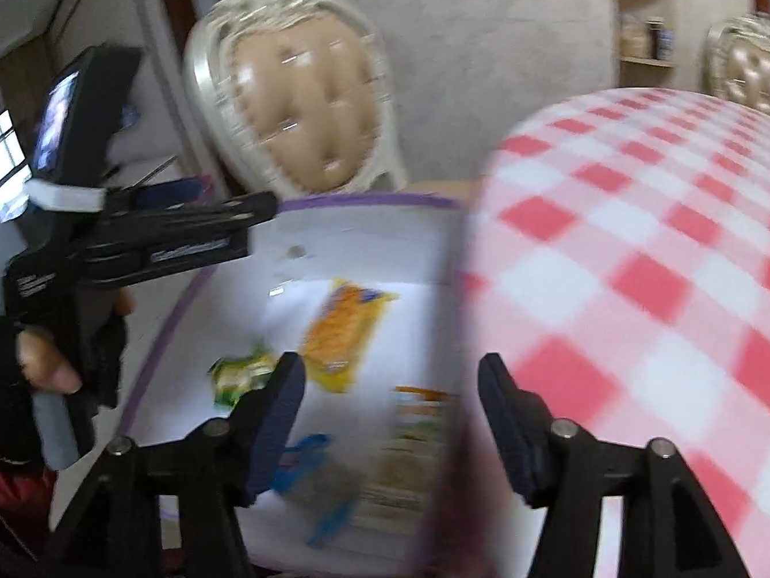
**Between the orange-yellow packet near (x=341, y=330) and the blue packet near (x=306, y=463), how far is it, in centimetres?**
Estimated: 13.3 cm.

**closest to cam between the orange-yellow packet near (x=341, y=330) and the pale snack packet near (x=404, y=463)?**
The pale snack packet is nearer the lens.

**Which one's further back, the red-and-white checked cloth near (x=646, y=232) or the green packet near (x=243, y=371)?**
Looks like the green packet.

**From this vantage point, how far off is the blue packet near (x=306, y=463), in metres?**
0.253 m.

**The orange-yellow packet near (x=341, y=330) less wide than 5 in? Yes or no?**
Yes

